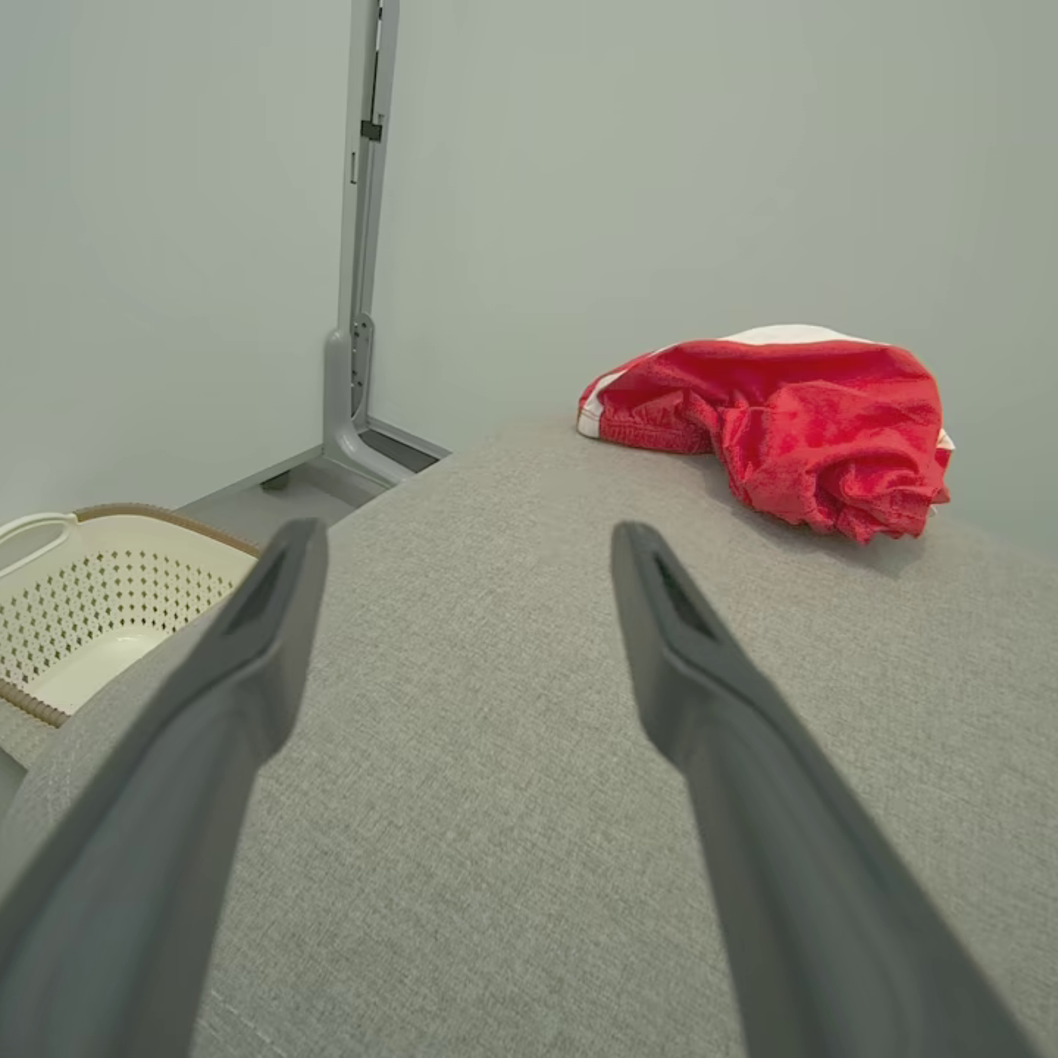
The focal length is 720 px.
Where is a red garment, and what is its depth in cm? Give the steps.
Position in the image: (808, 401)
Edge pixels: (613, 371), (947, 464)
Apparent span = sqrt((947 - 613)^2 + (464 - 371)^2) = 347 px
True span ≈ 20.0 cm
Depth = focal length * true span / apparent span = 720 * 20.0 / 347 = 41.5 cm
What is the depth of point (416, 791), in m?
0.252
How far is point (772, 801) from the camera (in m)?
0.065
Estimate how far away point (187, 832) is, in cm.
6.7
